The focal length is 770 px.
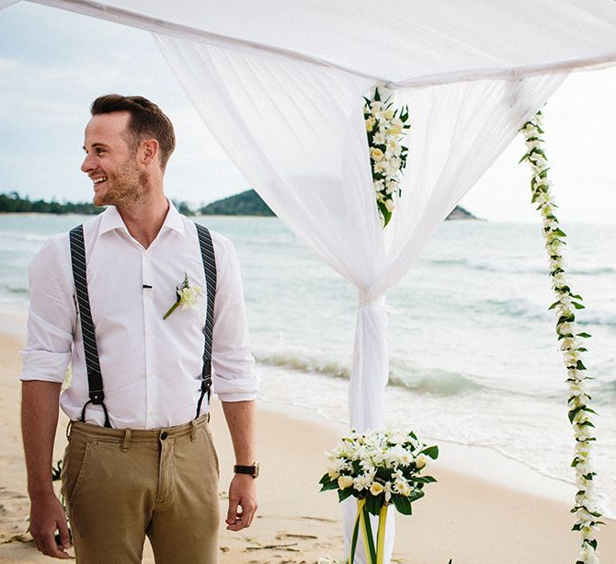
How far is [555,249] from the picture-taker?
313 centimetres

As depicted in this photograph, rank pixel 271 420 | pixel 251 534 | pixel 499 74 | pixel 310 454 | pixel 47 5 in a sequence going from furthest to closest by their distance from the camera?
1. pixel 271 420
2. pixel 310 454
3. pixel 251 534
4. pixel 499 74
5. pixel 47 5

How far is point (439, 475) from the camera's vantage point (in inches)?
248

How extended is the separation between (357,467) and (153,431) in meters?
0.85

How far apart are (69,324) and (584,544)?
7.41 ft

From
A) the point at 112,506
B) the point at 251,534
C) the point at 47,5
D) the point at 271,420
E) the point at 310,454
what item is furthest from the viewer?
the point at 271,420

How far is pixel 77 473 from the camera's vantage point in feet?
6.32

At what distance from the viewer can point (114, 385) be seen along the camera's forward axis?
1.95 metres

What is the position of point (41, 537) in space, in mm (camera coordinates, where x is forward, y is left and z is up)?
(1847, 639, -614)

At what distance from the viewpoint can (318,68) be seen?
3058 millimetres

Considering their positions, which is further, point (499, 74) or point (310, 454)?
point (310, 454)

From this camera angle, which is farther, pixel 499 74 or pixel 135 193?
pixel 499 74

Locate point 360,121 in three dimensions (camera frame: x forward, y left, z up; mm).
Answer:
(3141, -217, 656)

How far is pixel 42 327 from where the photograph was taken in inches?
74.5

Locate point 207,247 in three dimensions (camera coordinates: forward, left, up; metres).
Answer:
(2.13, 0.28, 0.10)

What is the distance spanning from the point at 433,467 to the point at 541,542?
150cm

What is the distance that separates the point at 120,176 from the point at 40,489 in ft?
2.63

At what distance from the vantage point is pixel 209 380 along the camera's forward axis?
2.11 m

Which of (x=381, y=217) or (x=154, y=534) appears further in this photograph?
(x=381, y=217)

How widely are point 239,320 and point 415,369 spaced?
33.6ft

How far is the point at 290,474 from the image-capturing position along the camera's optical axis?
20.3 ft

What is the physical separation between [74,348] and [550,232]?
6.62 ft

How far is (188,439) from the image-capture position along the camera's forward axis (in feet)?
6.64
